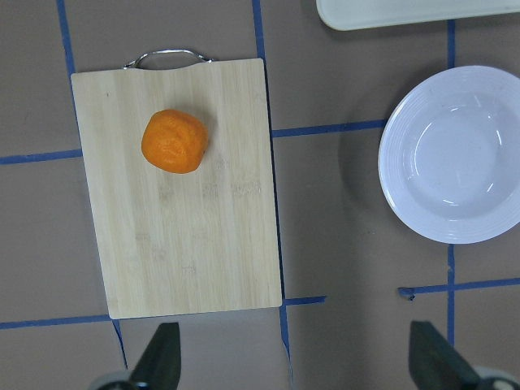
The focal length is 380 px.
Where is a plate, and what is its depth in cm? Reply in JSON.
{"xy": [450, 145], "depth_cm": 49.2}
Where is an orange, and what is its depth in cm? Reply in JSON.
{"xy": [174, 144], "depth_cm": 41.3}
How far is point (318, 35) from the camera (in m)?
0.470
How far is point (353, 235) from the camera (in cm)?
51.9
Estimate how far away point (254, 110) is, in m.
0.478
